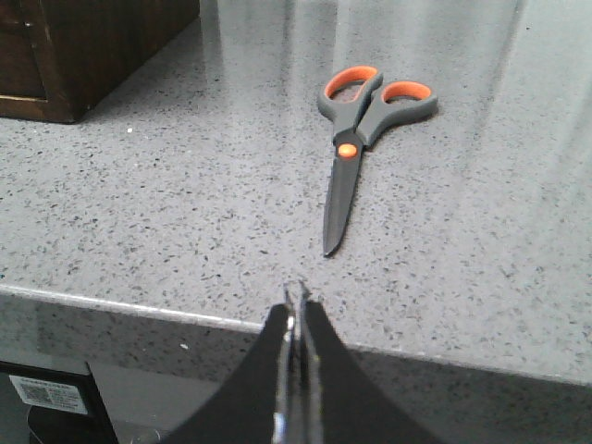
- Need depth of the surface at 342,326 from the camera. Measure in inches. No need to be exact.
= 7
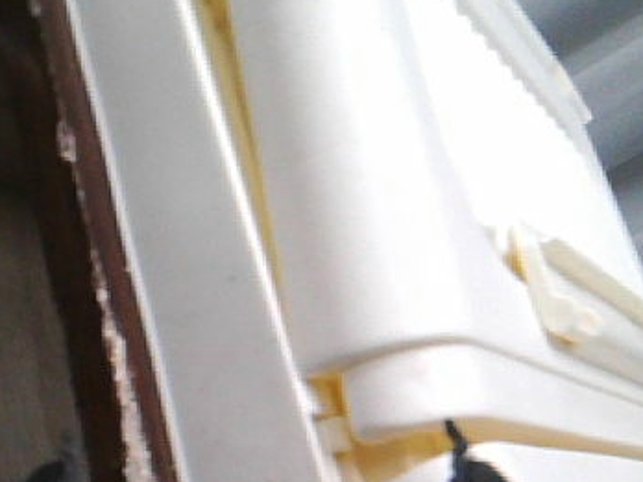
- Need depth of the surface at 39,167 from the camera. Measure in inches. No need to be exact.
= 7
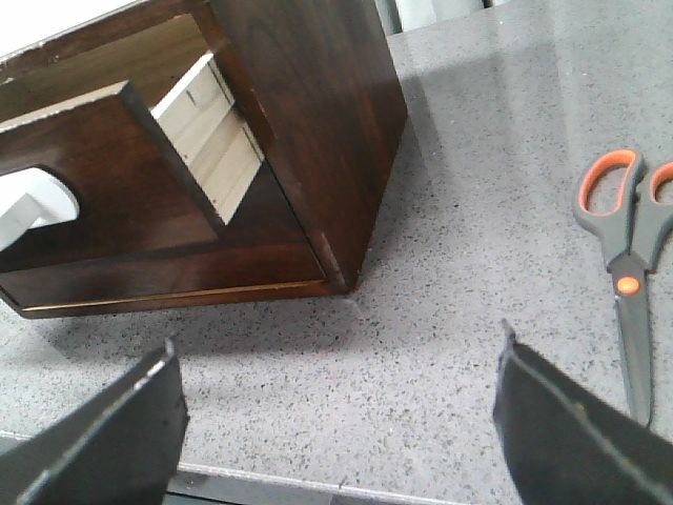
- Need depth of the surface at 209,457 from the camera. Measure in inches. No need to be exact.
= 12
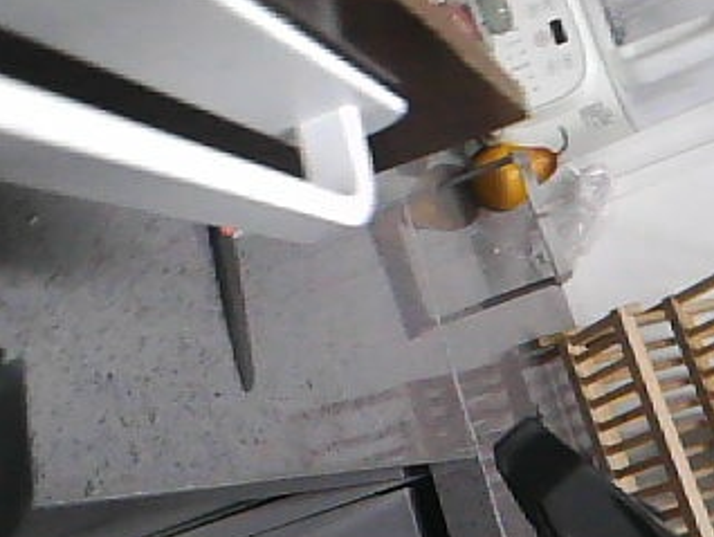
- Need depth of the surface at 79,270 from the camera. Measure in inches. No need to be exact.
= 17
